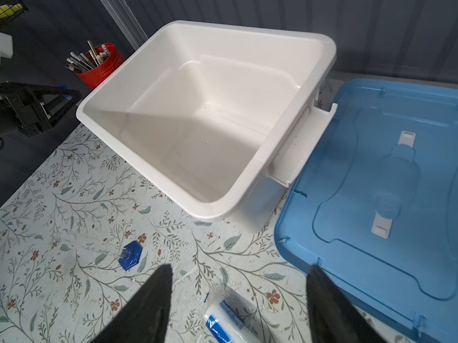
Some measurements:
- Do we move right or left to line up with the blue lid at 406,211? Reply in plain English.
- From what I can see, right.
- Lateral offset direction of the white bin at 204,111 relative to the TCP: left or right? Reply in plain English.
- Confirmed: left.
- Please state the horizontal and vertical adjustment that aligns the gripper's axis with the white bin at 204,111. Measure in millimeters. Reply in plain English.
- Shift 75 millimeters left and 52 millimeters down.
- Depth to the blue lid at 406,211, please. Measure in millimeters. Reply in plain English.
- 276 millimeters from the camera.
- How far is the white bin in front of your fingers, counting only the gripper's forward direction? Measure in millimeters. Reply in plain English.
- Something like 429 millimeters.
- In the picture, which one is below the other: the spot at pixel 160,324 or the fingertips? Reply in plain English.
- In the picture, the spot at pixel 160,324 is below the fingertips.
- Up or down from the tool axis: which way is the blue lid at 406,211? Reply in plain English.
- Move the gripper down.
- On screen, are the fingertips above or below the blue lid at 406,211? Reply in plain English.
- The fingertips appear below the blue lid at 406,211 in the photo.
